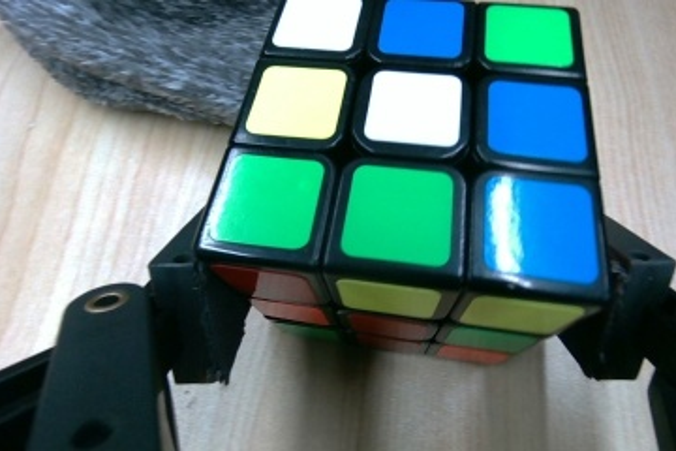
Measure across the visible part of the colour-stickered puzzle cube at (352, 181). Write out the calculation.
Physical size ≈ 5.5 cm
Edges: (218, 181), (598, 181)
Apparent size = 598 − 218 = 380 px
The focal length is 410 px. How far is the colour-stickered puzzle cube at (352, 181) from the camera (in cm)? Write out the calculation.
Distance from the camera = focal length × physical size ÷ apparent size = 410 × 5.5 ÷ 380 = 5.9 cm
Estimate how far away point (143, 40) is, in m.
0.126
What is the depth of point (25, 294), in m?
0.115
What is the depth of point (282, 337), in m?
0.107
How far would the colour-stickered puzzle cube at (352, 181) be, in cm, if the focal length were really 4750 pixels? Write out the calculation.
Distance from the camera = focal length × physical size ÷ apparent size = 4750 × 5.5 ÷ 380 = 68.8 cm
